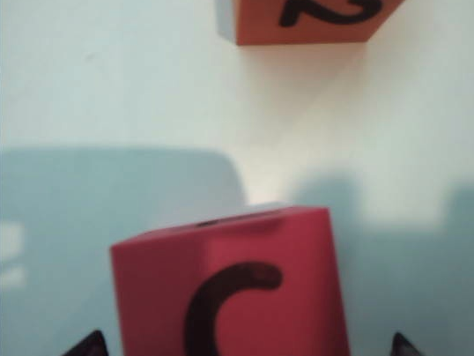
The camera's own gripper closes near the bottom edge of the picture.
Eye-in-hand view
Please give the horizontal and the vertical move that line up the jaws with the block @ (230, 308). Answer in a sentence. Before approaching the block @ (230, 308), the arm must first move 0.003 metres left and 0.011 metres up.
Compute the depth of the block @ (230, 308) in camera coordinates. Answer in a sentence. From the viewpoint of this photo, the block @ (230, 308) is 0.091 metres away.
